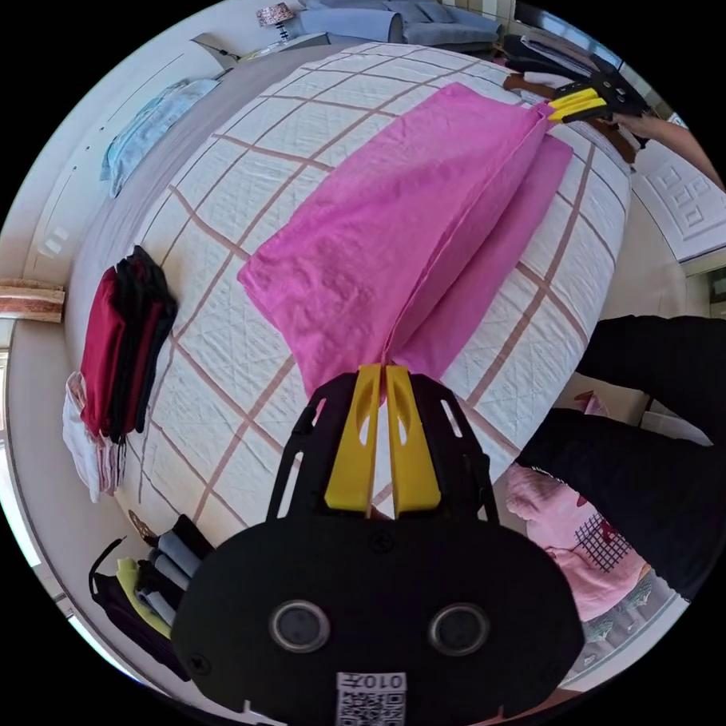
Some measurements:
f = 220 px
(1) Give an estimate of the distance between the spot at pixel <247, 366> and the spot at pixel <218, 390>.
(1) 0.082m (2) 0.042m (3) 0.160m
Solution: 1
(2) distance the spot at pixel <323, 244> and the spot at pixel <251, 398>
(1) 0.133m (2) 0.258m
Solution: 2
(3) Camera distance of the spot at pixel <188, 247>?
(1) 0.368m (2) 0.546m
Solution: 1
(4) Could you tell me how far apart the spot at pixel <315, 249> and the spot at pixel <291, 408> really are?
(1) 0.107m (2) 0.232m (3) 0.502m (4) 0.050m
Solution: 2
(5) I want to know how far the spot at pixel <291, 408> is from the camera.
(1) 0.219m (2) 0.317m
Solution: 2
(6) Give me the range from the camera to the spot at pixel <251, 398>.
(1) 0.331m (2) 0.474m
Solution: 1
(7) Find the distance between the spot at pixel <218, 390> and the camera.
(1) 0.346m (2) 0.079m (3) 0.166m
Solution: 1
